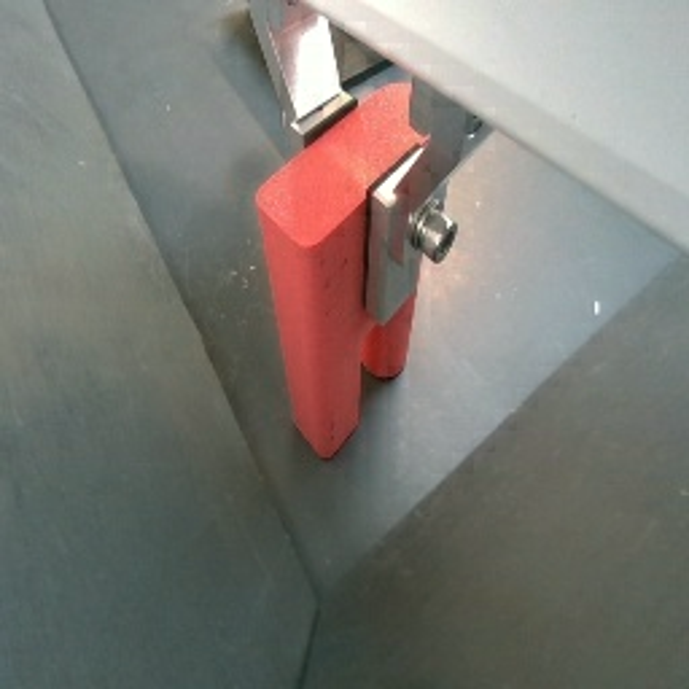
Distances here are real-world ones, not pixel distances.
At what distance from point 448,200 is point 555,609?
0.189m

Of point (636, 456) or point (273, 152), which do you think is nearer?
point (636, 456)

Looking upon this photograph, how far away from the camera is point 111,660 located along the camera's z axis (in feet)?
0.347

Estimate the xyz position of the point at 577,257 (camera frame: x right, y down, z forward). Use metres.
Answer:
(0.137, -0.037, 0.238)

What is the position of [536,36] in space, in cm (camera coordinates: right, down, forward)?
(3.0, -3.5, 6.2)

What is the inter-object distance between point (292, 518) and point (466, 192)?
0.590 ft

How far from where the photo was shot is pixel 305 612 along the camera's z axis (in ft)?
0.496

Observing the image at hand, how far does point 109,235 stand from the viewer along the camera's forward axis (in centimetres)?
20.6

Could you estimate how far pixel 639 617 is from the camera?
0.098 metres

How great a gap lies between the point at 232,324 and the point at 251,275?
0.026 meters

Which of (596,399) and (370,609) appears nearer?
(370,609)

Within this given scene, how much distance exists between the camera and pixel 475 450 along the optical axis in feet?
0.620

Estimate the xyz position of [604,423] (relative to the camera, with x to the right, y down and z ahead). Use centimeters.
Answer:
(9.9, 2.2, 15.4)

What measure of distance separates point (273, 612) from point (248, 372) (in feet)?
0.296

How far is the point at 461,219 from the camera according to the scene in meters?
0.250

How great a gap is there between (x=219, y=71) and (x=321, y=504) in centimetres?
25.9

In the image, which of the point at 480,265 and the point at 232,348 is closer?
the point at 232,348

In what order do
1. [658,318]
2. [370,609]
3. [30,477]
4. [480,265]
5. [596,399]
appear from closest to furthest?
[30,477] → [370,609] → [596,399] → [658,318] → [480,265]

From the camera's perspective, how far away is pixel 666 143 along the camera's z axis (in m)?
0.055

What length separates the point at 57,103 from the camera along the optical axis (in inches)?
9.93

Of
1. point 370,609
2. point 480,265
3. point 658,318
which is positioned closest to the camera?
point 370,609

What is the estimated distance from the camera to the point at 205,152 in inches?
10.86

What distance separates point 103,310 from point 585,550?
0.606 ft
